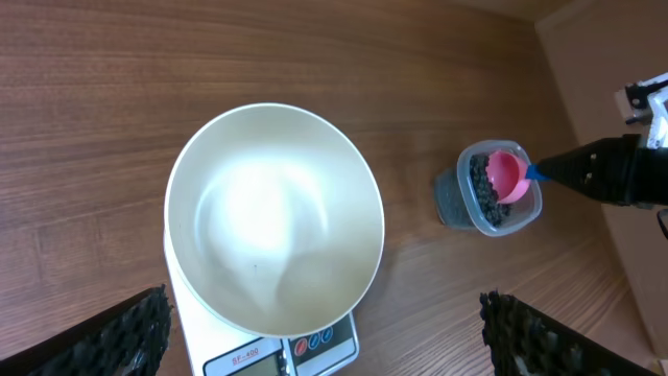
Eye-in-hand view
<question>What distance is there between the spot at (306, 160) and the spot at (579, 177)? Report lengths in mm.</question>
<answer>300 millimetres</answer>
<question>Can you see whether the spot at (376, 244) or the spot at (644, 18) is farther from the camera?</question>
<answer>the spot at (644, 18)</answer>
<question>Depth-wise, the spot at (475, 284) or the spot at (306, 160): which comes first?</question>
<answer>the spot at (306, 160)</answer>
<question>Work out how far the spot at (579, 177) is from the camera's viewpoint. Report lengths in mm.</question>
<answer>367 millimetres</answer>
